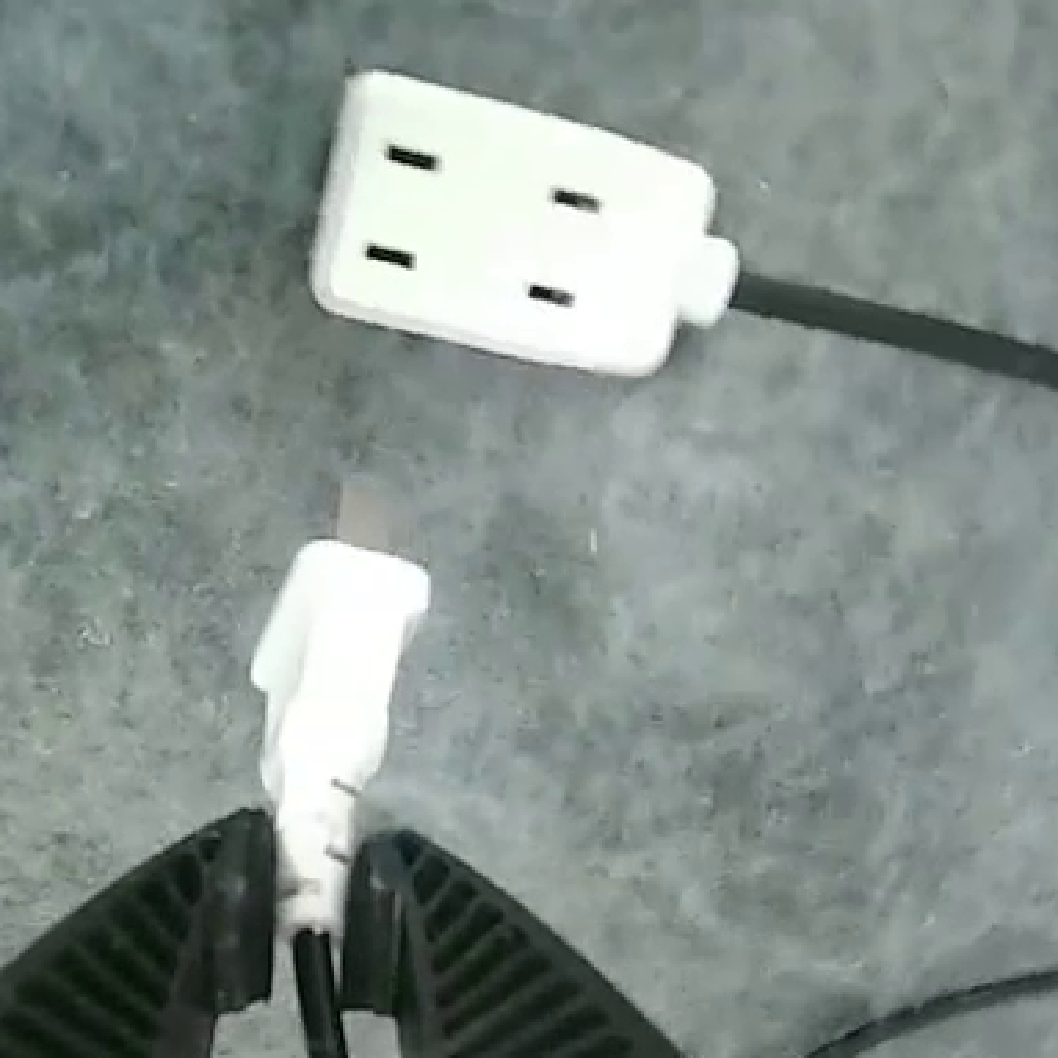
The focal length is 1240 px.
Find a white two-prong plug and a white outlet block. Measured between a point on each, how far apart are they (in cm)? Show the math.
White two-prong plug: pixel (343, 661), depth ~ 14.1 cm
White outlet block: pixel (515, 219), depth ~ 16.0 cm
Offset across the image ~ 6.1 cm
Depth offset = 16.0 - 14.1 = 1.9 cm
Straight-line distance = sqrt(offset across the image**2 + depth offset**2) = sqrt(6.1**2 + 1.9**2) = 6.4 cm
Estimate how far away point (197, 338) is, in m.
0.18
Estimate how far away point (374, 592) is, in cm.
14.4
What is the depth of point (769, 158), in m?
0.18
